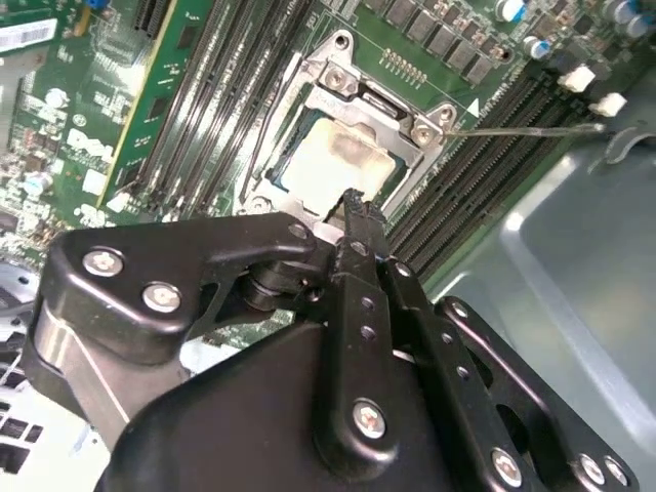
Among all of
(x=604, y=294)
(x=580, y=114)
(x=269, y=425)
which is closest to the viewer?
(x=269, y=425)

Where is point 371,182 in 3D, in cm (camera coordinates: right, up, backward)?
(2.1, 2.9, -19.2)

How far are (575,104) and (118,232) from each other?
0.18 metres

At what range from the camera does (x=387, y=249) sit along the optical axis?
139 millimetres

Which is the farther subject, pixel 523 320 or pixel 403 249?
pixel 403 249

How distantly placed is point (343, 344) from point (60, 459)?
23.3 cm

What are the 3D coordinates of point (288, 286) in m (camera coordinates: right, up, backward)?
(-0.010, -0.011, -0.110)

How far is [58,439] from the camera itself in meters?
0.23

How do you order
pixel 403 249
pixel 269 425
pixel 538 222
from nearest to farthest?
pixel 269 425 < pixel 538 222 < pixel 403 249

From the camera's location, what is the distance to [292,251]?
10.6 cm

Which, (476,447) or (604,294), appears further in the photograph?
(604,294)

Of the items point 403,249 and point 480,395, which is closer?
point 480,395

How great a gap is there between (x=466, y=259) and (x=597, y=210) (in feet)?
0.23

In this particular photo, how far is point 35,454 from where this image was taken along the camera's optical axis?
0.721 feet

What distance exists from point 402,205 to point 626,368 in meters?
0.11

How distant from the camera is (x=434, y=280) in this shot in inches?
9.27

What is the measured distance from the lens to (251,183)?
19.6cm

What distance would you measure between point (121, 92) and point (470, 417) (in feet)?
0.59

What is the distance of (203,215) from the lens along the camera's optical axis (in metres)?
0.21

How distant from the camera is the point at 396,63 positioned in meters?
0.17

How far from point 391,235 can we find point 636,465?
0.13 m

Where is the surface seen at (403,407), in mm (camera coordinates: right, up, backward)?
(15, -31, -77)

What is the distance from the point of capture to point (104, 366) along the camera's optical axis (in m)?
0.06
